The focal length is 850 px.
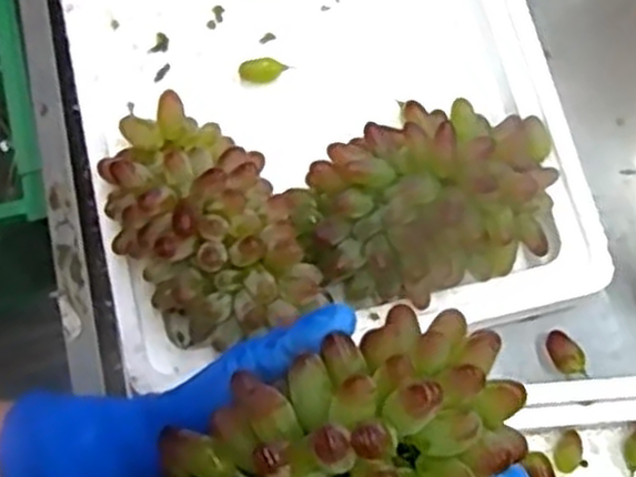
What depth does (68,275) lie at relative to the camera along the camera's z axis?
531 mm

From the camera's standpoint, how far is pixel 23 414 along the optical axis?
1.193ft

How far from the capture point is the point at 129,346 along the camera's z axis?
19.63 inches

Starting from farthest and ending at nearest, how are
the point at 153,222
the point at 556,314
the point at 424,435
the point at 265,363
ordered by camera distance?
1. the point at 556,314
2. the point at 153,222
3. the point at 265,363
4. the point at 424,435

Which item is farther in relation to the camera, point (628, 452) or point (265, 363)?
point (628, 452)

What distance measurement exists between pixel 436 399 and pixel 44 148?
0.365 metres

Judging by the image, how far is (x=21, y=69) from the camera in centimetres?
58.1

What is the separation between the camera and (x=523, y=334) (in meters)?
0.546

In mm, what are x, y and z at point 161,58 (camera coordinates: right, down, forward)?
(-106, -123, 585)

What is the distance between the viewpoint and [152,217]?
1.543ft

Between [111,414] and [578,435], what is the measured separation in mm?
294

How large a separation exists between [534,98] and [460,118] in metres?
0.064

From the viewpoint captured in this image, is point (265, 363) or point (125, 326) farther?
point (125, 326)

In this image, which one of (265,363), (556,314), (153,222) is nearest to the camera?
(265,363)

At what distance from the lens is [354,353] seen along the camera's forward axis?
30.5 cm

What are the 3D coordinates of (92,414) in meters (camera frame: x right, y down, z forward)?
(-0.094, 0.073, 0.359)

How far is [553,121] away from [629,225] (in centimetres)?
9.2

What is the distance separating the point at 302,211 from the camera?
0.511m

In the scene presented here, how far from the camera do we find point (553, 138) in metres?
0.535

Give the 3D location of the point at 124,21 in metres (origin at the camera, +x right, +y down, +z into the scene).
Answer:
(-0.132, -0.149, 0.591)

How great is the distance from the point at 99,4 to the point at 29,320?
293 millimetres

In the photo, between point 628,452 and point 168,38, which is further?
point 168,38

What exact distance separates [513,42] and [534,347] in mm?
204
